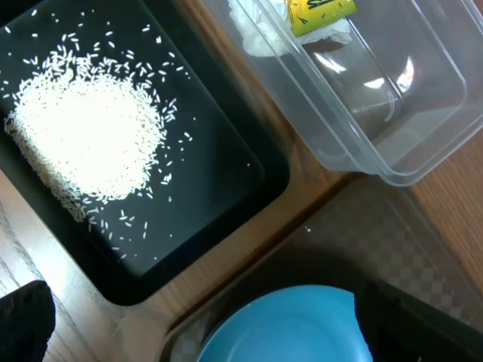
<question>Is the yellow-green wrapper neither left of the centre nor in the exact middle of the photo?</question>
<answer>yes</answer>
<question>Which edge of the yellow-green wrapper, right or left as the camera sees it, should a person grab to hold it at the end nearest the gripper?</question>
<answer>left</answer>
